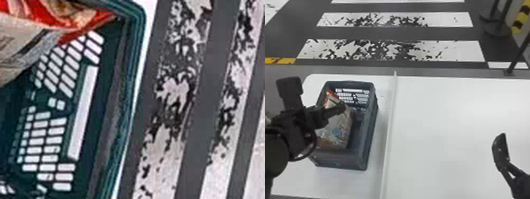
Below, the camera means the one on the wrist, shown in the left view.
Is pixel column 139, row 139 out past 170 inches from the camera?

No.

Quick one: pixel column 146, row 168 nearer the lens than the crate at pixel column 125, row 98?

No.

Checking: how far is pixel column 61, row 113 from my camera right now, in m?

0.341 metres or so.

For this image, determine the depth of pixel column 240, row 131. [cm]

It's roughly 270.2 centimetres from the lens.

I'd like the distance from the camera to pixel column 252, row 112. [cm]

The depth is 280.3 centimetres.

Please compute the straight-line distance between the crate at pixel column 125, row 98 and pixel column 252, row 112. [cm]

Estimated: 269.6 centimetres.

